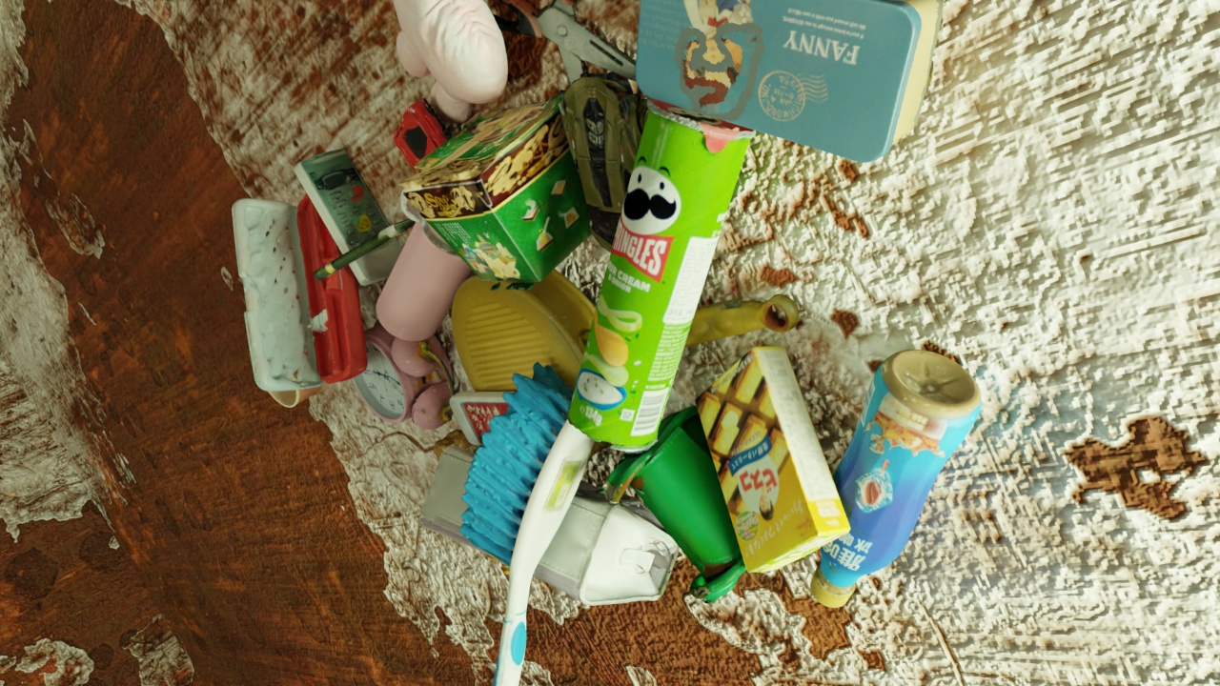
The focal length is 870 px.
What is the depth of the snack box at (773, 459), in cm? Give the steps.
Edge pixels: (733, 365), (803, 558)
Physical size across the line of sight ≈ 14.6 cm
Size in pixels = √((803 − 733)² + (558 − 365)²) = 205 px
Distance = focal length × physical size / size in pixels = 870 × 14.6 / 205 = 62.0 cm
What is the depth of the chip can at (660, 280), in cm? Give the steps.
Edge pixels: (700, 123), (597, 440)
Physical size across the line of sight ≈ 22.8 cm
Size in pixels = √((700 − 597)² + (440 − 123)²) = 333 px
Distance = focal length × physical size / size in pixels = 870 × 22.8 / 333 = 59.6 cm
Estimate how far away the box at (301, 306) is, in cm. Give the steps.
Edge pixels: (280, 202), (306, 390)
Physical size across the line of sight ≈ 19.3 cm
Size in pixels = √((306 − 280)² + (390 − 202)²) = 190 px
Distance = focal length × physical size / size in pixels = 870 × 19.3 / 190 = 88.4 cm
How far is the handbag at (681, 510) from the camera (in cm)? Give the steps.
Edge pixels: (663, 419), (719, 597)
Physical size across the line of sight ≈ 14.4 cm
Size in pixels = √((719 − 663)² + (597 − 419)²) = 187 px
Distance = focal length × physical size / size in pixels = 870 × 14.4 / 187 = 67.0 cm
